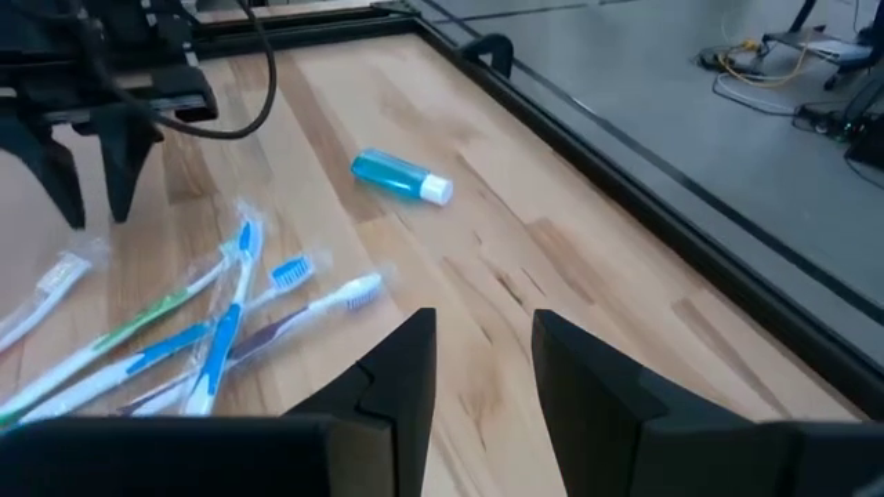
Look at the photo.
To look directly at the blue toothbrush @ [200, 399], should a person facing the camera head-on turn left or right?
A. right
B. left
A
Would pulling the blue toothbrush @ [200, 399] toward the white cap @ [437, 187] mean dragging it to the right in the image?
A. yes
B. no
A
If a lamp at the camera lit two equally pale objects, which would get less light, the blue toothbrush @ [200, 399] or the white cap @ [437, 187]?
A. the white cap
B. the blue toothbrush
A
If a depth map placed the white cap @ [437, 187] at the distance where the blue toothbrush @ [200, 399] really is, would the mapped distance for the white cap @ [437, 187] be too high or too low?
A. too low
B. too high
A
